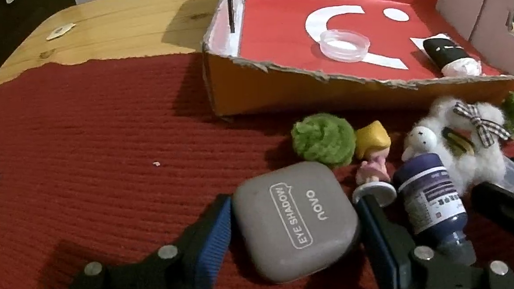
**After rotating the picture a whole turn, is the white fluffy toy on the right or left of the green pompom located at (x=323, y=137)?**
right

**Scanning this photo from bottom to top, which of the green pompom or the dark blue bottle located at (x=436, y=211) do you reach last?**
the green pompom

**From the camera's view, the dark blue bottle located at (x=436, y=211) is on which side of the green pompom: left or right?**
right

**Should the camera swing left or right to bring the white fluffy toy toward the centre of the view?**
right

